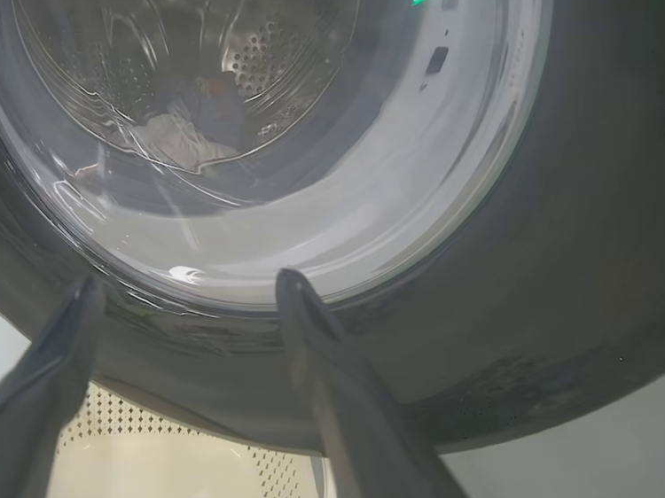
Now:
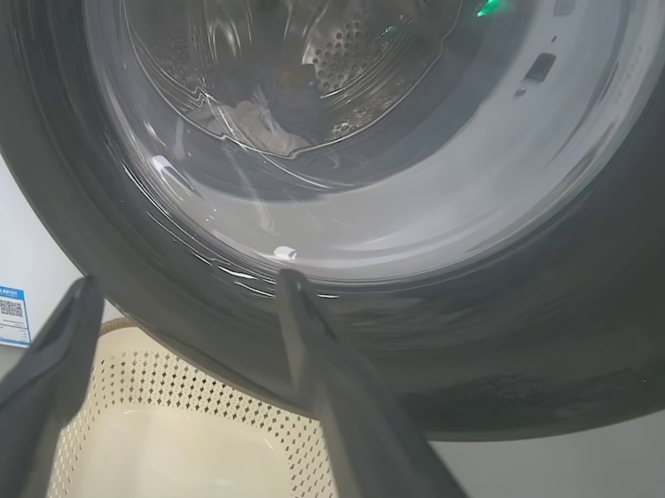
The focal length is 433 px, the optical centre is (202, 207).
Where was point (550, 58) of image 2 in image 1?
[444, 51]
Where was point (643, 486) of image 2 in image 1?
[587, 432]
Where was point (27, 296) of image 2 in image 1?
out of view
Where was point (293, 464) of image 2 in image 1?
[259, 470]
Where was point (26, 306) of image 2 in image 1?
out of view
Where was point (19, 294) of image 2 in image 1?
out of view
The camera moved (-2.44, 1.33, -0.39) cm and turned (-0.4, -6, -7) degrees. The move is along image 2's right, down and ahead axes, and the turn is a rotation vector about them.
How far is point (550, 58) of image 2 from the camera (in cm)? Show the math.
Same point in image 1: (444, 51)
Lens distortion: too large to triangulate
Depth ≈ 31.5 cm
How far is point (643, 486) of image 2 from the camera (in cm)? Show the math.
Same point in image 1: (587, 432)
Lens distortion: too large to triangulate
Depth ≈ 53.4 cm
